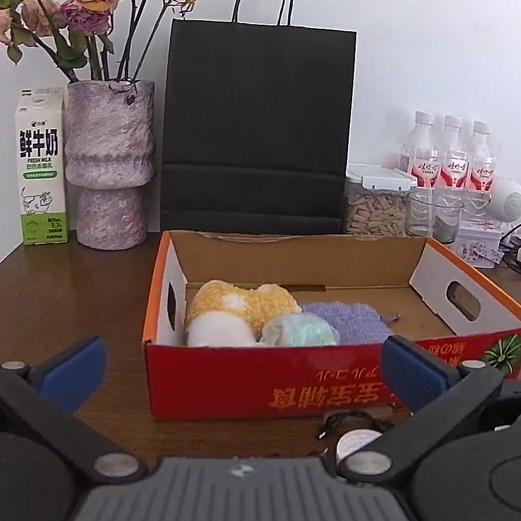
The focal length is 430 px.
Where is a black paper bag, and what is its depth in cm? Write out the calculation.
Pixel: (258, 101)
Edge pixels: (166, 93), (351, 105)
Size in the image = √((351 − 166)² + (105 − 93)²) = 185 px
Physical size ≈ 24.9 cm
Distance from the camera = focal length × physical size / size in the image = 430 × 24.9 / 185 = 57.9 cm
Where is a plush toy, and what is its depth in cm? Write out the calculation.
Pixel: (226, 314)
Edge pixels: (187, 313), (295, 313)
Size in the image = 295 − 187 = 108 px
Physical size ≈ 9.3 cm
Distance from the camera = focal length × physical size / size in the image = 430 × 9.3 / 108 = 37.0 cm
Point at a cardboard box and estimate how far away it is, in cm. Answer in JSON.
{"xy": [450, 309], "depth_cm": 44.1}
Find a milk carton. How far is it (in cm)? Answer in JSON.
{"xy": [40, 137], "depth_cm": 56.0}
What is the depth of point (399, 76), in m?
0.657
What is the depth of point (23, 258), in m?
0.553
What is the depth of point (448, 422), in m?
0.069
